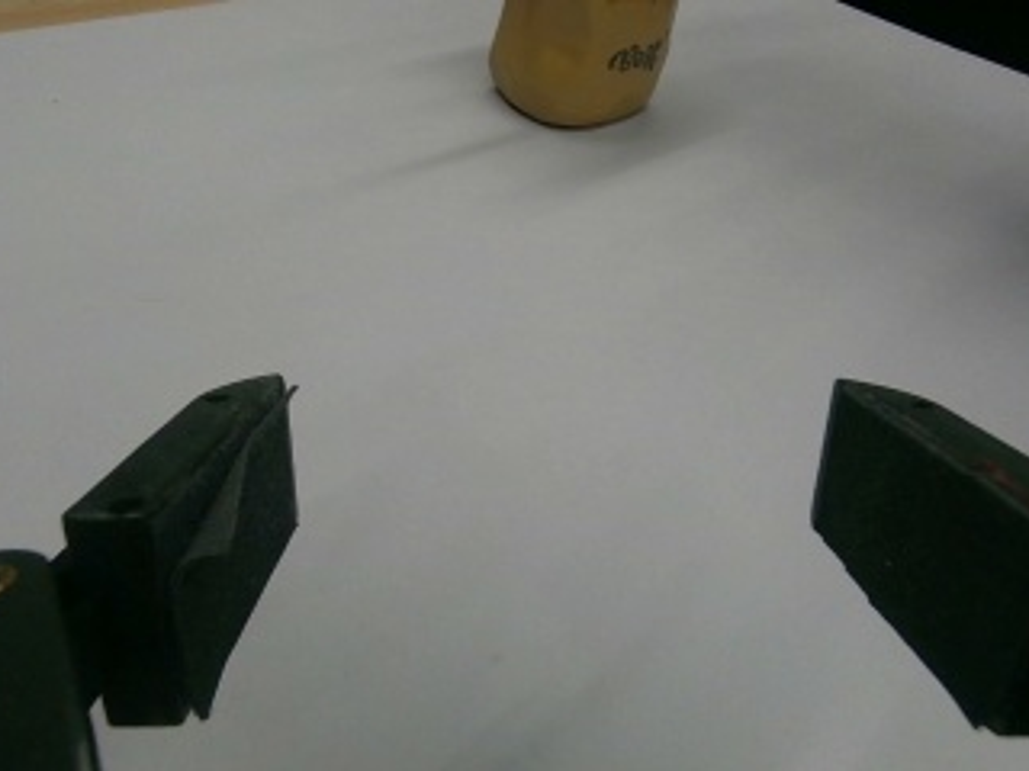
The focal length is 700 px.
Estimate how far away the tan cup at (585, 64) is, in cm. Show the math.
Real span ~ 8.1 cm
Endpoints: (490, 64), (664, 64)
Apparent span = 664 - 490 = 174 px
Depth = focal length * real span / apparent span = 700 * 8.1 / 174 = 32.6 cm
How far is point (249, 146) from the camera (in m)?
0.28
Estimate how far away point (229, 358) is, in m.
0.20
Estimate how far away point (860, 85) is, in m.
0.42
